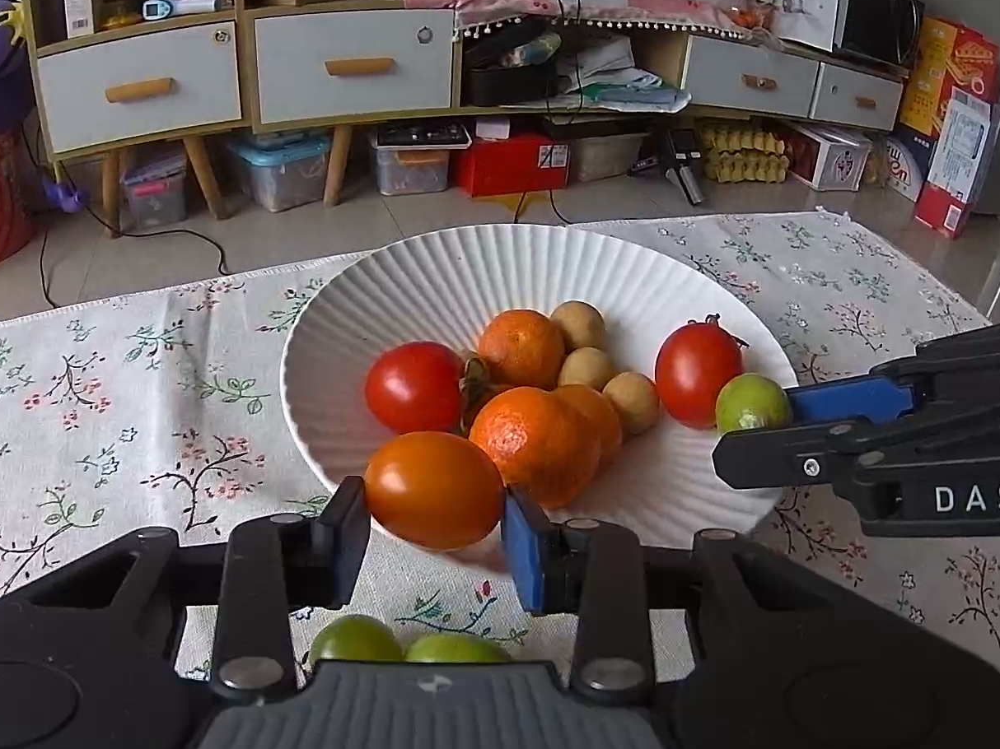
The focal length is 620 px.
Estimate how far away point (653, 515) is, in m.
0.192
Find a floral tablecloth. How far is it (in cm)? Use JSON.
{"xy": [40, 416], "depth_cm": 25.8}
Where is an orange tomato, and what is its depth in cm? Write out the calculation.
Position in the image: (433, 488)
Opposite edges: (434, 431), (434, 551)
Size in the image = 551 − 431 = 120 px
Physical size ≈ 3.1 cm
Depth = focal length × physical size / size in the image = 620 × 3.1 / 120 = 16.0 cm
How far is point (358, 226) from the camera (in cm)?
113.1
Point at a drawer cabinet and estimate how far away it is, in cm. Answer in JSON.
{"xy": [254, 62], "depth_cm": 94.4}
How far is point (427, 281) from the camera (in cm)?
29.8
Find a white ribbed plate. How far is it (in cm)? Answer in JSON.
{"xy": [492, 264], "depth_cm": 31.1}
